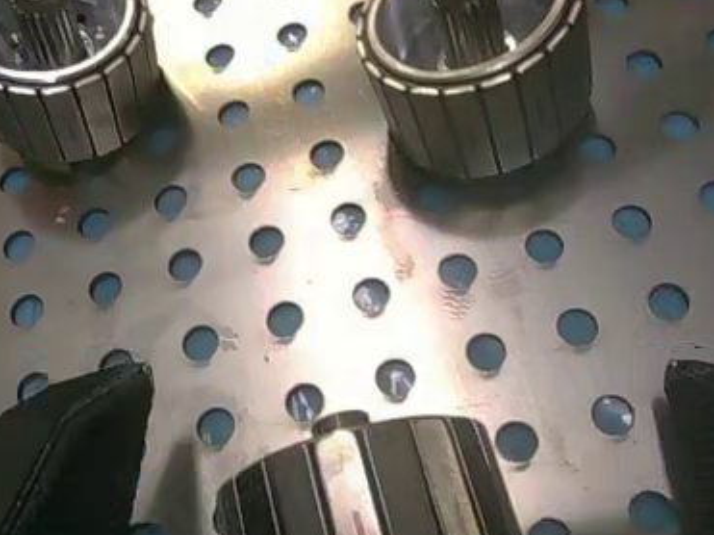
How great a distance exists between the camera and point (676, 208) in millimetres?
121

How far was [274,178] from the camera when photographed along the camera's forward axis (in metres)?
0.134

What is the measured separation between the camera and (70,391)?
8.5 centimetres

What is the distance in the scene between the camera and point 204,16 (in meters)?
0.152

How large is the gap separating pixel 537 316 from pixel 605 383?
0.046 feet

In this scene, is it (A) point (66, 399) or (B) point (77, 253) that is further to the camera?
(B) point (77, 253)

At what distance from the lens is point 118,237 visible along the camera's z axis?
0.432ft

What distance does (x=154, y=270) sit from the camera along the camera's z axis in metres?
0.128

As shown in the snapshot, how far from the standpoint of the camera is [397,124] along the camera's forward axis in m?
0.124

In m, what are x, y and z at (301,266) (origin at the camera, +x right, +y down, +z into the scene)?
(-0.009, 0.000, 0.126)

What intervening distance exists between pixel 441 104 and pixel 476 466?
52 mm

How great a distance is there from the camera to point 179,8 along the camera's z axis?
0.154m

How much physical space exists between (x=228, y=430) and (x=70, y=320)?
34mm

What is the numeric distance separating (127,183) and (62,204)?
0.012m

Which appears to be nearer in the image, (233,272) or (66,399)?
(66,399)

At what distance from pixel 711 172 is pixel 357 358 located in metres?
0.063

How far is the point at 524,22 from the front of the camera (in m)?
0.119

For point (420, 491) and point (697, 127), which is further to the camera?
point (697, 127)

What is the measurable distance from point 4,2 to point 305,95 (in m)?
0.053

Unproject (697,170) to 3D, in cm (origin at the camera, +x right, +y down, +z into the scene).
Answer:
(5.4, -1.5, 12.4)

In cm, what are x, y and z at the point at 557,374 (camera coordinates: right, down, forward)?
(2.9, 1.6, 11.2)
